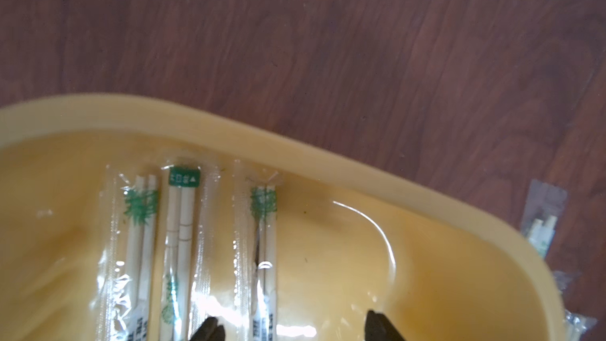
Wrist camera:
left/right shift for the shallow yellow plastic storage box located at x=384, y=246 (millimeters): right by 42
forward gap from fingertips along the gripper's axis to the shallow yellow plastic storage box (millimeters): 40
